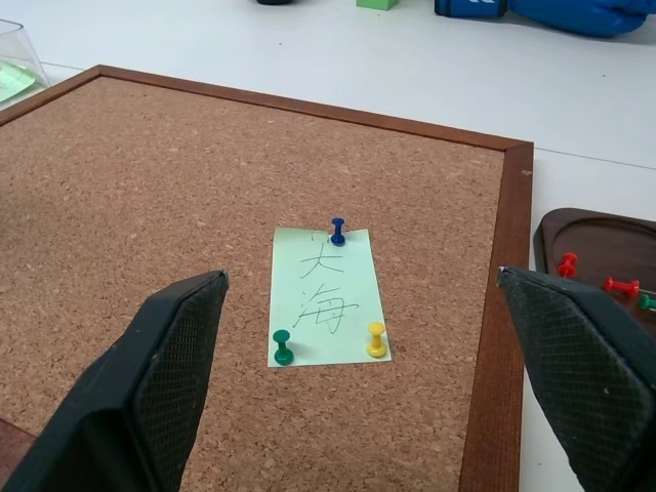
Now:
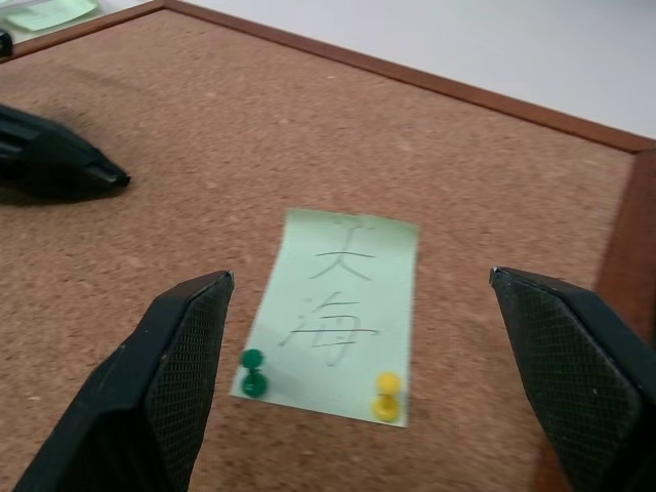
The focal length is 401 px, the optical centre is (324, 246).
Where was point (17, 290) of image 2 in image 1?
[71, 332]
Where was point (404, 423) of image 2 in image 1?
[390, 357]
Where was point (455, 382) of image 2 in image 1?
[417, 325]
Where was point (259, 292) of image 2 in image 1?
[266, 295]
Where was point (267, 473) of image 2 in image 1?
[309, 408]
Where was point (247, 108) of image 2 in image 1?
[209, 157]
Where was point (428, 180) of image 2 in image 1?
[367, 193]
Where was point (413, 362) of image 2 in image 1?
[387, 319]
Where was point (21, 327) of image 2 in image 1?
[86, 358]
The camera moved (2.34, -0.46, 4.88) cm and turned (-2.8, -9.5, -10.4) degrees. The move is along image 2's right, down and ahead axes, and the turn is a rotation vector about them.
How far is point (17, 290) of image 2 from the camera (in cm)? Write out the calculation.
In image 1: (71, 332)
Lens distortion: small
Without the rotation = (71, 332) rotated by (2.8, 9.5, 10.4) degrees = (149, 268)
Parallax in x = 149 − 17 = 132 px
Pixels from centre = 149 − 324 = -175 px
Depth = (focal length × move right − pixels from centre × move ahead) ÷ parallax = (401 × 2.34 − (-175) × 4.88) ÷ 132 = (938.34 − (-854)) ÷ 132 = 1792.34 ÷ 132 = 13.6 cm
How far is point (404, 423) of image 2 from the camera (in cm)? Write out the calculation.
In image 1: (390, 357)
Lens distortion: small
Without the rotation = (390, 357) rotated by (2.8, 9.5, 10.4) degrees = (439, 356)
Parallax in y = 356 − 423 = -67 px
Pixels from centre = 356 − 246 = 110 px
Depth = (focal length × move down − pixels from centre × move ahead) ÷ parallax = (401 × (-0.46) − 110 × 4.88) ÷ (-67) = (-184.46 − 536.8) ÷ (-67) = -721.26 ÷ (-67) = 10.8 cm
